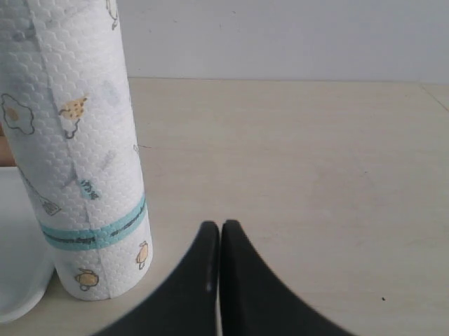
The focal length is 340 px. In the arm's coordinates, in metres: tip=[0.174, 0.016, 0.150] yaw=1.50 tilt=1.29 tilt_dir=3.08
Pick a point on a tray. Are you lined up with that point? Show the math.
Tray: at (14, 280)
Going straight down, the gripper lands: below the picture
Offset right in the picture: about -0.179 m
Offset up in the picture: about 0.099 m
Picture right, in the arm's axes = (cos(yaw), sin(yaw)) = (cos(1.50), sin(1.50)) = (0.071, 0.997)
Picture up, in the arm's axes = (-sin(yaw), cos(yaw)) = (-0.997, 0.071)
Move = offset right * picture right + offset up * picture up = -0.179 * (0.071, 0.997) + 0.099 * (-0.997, 0.071) = (-0.111, -0.171) m
Goal = tip + move = (0.174, 0.016) + (-0.111, -0.171) = (0.063, -0.155) m
Length of the move = sqrt((-0.111)^2 + (-0.171)^2) = 0.204 m
Lined up (within 0.02 m)? 0.204 >= 0.02, so no
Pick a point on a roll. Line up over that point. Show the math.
Roll: at (78, 140)
Going straight down, the gripper lands: below the picture
Offset right in the picture: about -0.087 m
Offset up in the picture: about 0.097 m
Picture right, in the arm's axes = (cos(yaw), sin(yaw)) = (cos(1.50), sin(1.50)) = (0.071, 0.997)
Picture up, in the arm's axes = (-sin(yaw), cos(yaw)) = (-0.997, 0.071)
Move = offset right * picture right + offset up * picture up = -0.087 * (0.071, 0.997) + 0.097 * (-0.997, 0.071) = (-0.103, -0.080) m
Goal = tip + move = (0.174, 0.016) + (-0.103, -0.080) = (0.071, -0.064) m
Length of the move = sqrt((-0.103)^2 + (-0.080)^2) = 0.130 m
Already lined up (within 0.02 m)? 0.130 >= 0.02, so no
